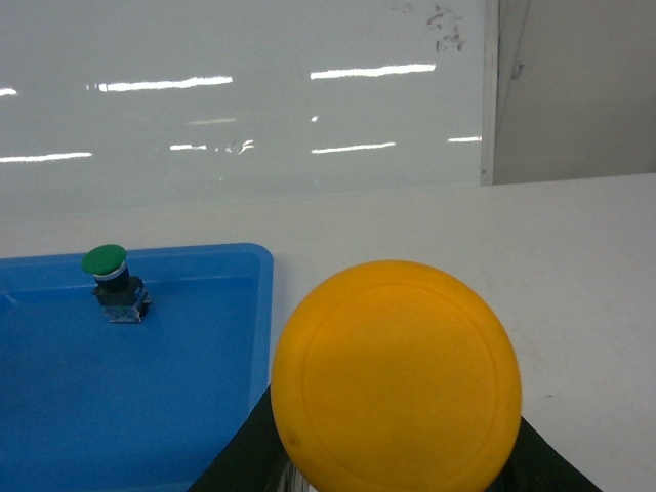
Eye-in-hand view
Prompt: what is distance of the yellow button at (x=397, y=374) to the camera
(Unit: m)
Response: 0.065

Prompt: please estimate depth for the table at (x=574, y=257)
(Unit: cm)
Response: 48.4

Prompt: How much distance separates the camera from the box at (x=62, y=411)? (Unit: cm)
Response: 34.1

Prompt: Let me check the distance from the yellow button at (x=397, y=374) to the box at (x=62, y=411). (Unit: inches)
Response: 15.0

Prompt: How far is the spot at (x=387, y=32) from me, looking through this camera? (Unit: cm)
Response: 55.5

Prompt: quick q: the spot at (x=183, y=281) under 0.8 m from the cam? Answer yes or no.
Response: yes

